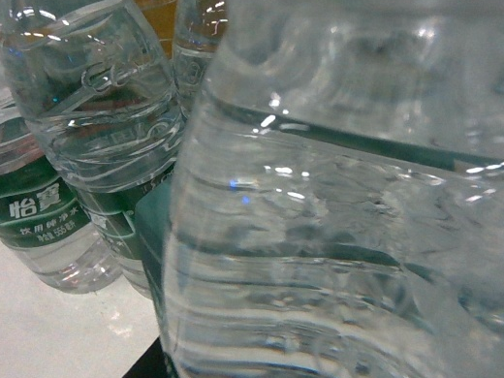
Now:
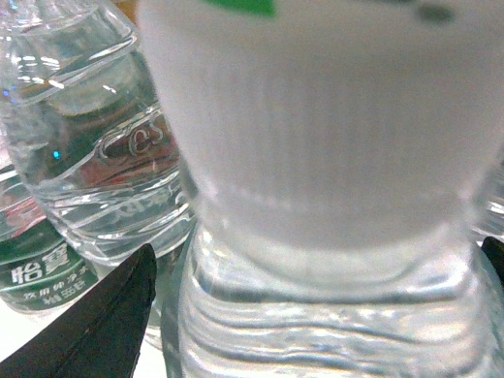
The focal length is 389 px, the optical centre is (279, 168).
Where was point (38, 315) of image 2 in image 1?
[32, 252]
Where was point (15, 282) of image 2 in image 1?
[12, 216]
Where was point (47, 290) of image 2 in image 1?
[41, 226]
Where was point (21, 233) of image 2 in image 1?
[18, 168]
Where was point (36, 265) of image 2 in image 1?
[31, 201]
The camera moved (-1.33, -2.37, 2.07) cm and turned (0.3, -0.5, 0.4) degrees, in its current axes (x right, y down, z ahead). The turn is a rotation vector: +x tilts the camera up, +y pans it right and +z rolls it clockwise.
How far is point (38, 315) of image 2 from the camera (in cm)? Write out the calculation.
Match in image 1: (32, 252)
Lens distortion: small
With the camera's turn undone = (32, 252) rotated by (-0.3, 0.5, -0.4) degrees = (37, 255)
Disparity in y = 255 - 315 = -60 px
Pixels from centre = 255 - 168 = 87 px
Depth = (focal length * move down - pixels from centre * move ahead) / disparity = (389 * (-2.37) - 87 * 2.07) / (-60) = (-921.93 - 180.09) / (-60) = -1102.02 / (-60) = 18.4 cm
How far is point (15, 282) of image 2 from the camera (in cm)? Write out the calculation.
Match in image 1: (12, 216)
Lens distortion: small
With the camera's turn undone = (12, 216) rotated by (-0.3, 0.5, -0.4) degrees = (17, 220)
Disparity in y = 220 - 282 = -62 px
Pixels from centre = 220 - 168 = 52 px
Depth = (focal length * move down - pixels from centre * move ahead) / disparity = (389 * (-2.37) - 52 * 2.07) / (-62) = (-921.93 - 107.64) / (-62) = -1029.57 / (-62) = 16.6 cm
